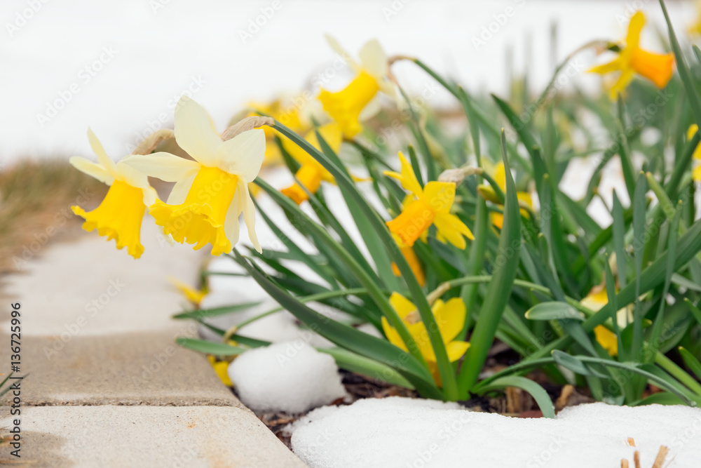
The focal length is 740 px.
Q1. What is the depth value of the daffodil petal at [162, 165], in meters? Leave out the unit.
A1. 0.398

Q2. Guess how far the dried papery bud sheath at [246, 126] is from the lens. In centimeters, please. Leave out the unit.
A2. 38.5

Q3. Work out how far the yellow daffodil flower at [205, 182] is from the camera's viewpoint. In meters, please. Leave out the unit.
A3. 0.393

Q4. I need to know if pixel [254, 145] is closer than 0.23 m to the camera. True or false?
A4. False

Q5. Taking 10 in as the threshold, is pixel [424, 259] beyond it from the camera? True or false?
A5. True

